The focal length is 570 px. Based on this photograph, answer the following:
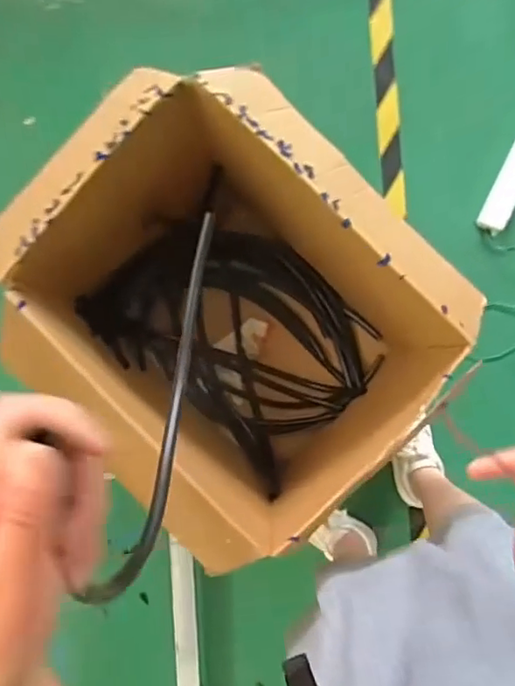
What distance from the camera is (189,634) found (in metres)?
1.10

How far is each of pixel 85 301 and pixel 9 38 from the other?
0.61 m

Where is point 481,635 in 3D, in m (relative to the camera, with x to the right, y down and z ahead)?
(0.189, 0.249, 0.481)

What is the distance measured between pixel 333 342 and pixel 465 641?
735 millimetres

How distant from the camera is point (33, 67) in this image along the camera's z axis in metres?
1.21

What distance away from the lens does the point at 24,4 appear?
120.5 centimetres

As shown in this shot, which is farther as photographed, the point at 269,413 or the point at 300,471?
the point at 269,413

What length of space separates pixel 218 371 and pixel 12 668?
100.3 centimetres

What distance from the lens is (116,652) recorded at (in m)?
1.19

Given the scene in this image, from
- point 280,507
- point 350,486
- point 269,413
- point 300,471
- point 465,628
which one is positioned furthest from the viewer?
point 269,413

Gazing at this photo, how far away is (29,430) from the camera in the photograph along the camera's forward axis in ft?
0.64

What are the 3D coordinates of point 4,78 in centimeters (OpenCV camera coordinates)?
(-53.1, -55.1, 121.0)

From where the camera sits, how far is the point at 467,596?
21.69 inches

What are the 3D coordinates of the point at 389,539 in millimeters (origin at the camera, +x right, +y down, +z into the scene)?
(268, 403, 1160)

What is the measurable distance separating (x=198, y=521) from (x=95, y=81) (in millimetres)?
1005

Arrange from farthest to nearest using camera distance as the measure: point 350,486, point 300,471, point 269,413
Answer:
point 269,413 → point 300,471 → point 350,486

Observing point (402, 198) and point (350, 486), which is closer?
point (350, 486)

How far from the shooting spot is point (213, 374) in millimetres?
1200

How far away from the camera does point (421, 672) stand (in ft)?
1.55

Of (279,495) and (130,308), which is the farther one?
(130,308)

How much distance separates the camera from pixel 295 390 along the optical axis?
46.63 inches

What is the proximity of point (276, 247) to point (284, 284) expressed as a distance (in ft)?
0.24

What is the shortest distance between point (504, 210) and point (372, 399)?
0.46 m
